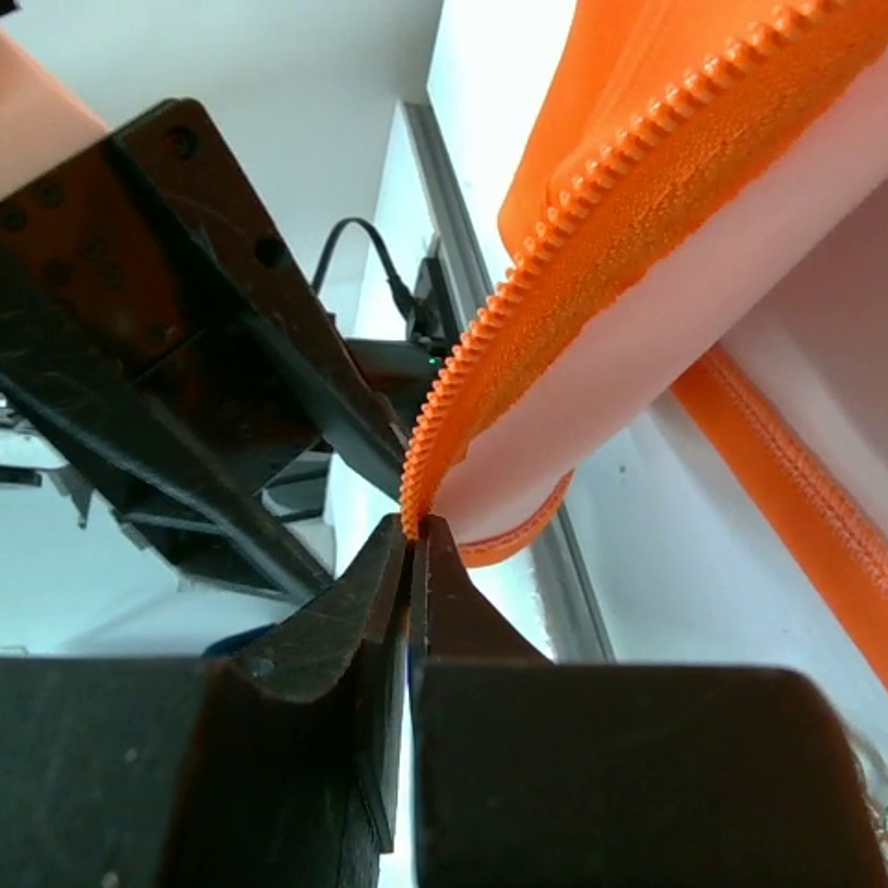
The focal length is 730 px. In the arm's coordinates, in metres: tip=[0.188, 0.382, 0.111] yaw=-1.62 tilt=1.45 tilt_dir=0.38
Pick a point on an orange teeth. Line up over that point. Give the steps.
Orange teeth: at (413, 533)
Where the gripper would land: (804, 546)
Offset right in the image ~ 0.018 m, ignoring height (the point only appears left of the landing spot because of the viewpoint)
Offset up in the image ~ -0.003 m
Image right, in the arm's axes = (cos(yaw), sin(yaw)) = (cos(-1.62), sin(-1.62)) = (-0.049, -0.999)
Image up, in the arm's axes = (-sin(yaw), cos(yaw)) = (0.999, -0.049)
Move = offset right * image right + offset up * image up = 0.018 * (-0.049, -0.999) + (-0.003) * (0.999, -0.049) = (-0.004, -0.018) m
New position = tip + move = (0.188, 0.382) + (-0.004, -0.018) = (0.184, 0.364) m
Distance to move = sqrt((-0.004)**2 + (-0.018)**2) = 0.018 m
Already lined up (within 0.02 m)? 0.018 < 0.02, so yes
